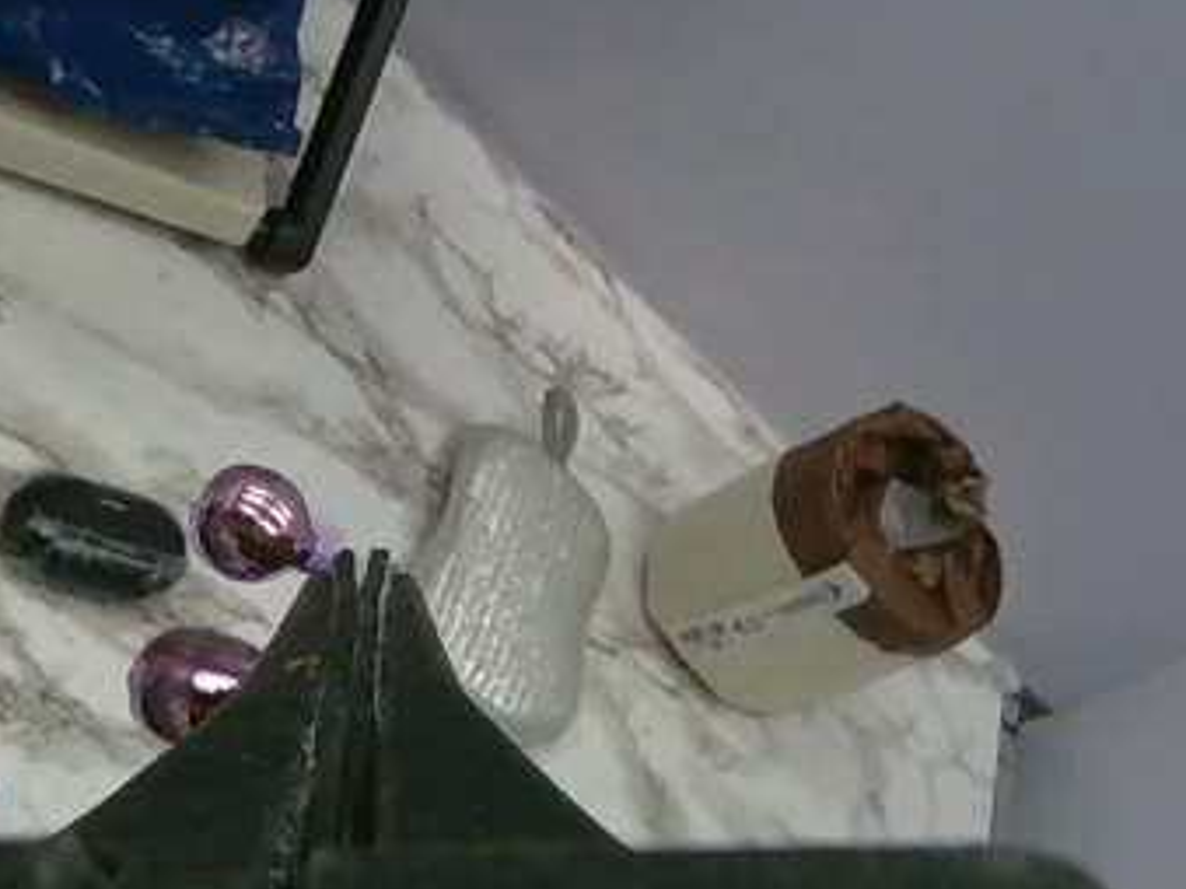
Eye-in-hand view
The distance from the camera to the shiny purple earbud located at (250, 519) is 15cm.
